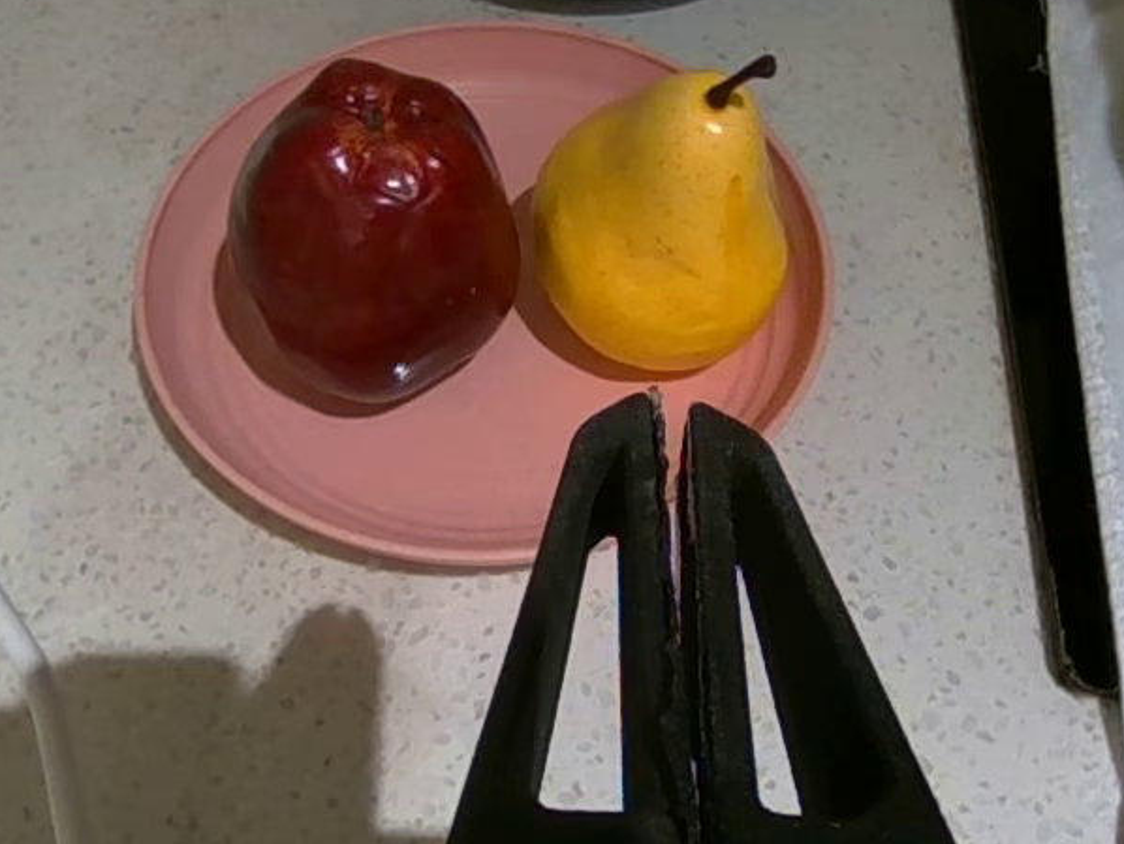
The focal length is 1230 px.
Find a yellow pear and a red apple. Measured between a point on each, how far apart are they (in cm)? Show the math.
Yellow pear: at (655, 188), depth ≈ 30.1 cm
Red apple: at (371, 203), depth ≈ 28.8 cm
Offset in the image plane ≈ 6.8 cm
Depth offset = 30.1 - 28.8 = 1.3 cm
Straight-line distance = √(offset in the image plane² + depth offset²) = √(6.8² + 1.3²) = 6.9 cm
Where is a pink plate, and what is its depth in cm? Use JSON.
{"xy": [421, 480], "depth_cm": 34.2}
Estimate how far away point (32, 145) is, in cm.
41.0
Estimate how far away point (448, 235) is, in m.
0.298
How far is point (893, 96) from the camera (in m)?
0.426
